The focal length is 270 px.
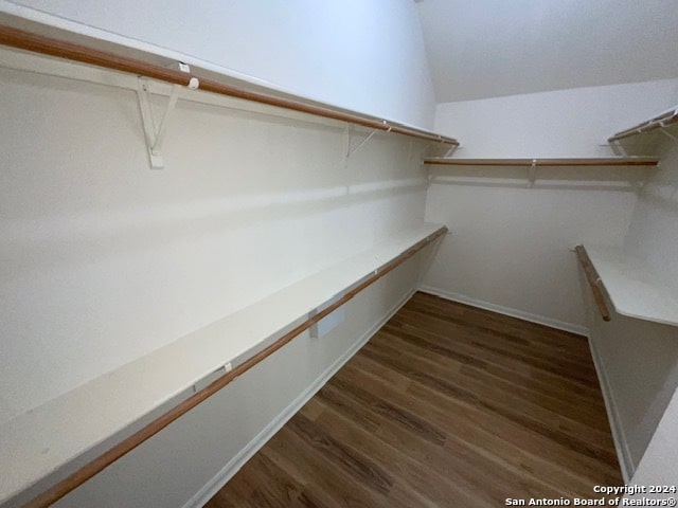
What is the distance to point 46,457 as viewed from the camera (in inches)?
22.5

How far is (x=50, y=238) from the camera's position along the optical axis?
663 millimetres

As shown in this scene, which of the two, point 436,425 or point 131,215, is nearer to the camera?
point 131,215

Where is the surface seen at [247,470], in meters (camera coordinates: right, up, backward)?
(-0.45, -1.06, -1.34)

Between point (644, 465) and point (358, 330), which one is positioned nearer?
point (644, 465)

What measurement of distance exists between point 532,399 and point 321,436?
139 centimetres

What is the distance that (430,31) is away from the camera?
2.05 metres

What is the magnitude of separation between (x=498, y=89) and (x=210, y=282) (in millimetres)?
2707

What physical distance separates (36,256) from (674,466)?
2.26 m

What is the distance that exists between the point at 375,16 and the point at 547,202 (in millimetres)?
2048

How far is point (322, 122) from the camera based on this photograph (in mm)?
1362

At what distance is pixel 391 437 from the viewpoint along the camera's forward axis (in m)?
1.51

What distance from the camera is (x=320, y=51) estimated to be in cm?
125

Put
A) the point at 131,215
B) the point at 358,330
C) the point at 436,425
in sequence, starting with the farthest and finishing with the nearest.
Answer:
the point at 358,330, the point at 436,425, the point at 131,215

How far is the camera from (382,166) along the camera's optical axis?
200 centimetres

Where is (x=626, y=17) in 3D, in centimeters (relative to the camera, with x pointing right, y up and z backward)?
(167, 138, -159)

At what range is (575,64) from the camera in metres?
1.93

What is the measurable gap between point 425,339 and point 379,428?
3.26 feet

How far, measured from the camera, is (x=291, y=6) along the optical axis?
1.09 metres

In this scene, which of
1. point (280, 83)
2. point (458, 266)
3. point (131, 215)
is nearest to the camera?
point (131, 215)

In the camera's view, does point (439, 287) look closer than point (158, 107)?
No

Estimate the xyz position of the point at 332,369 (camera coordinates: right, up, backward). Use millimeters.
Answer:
(-49, -821, -1938)

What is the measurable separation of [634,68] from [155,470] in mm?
3460
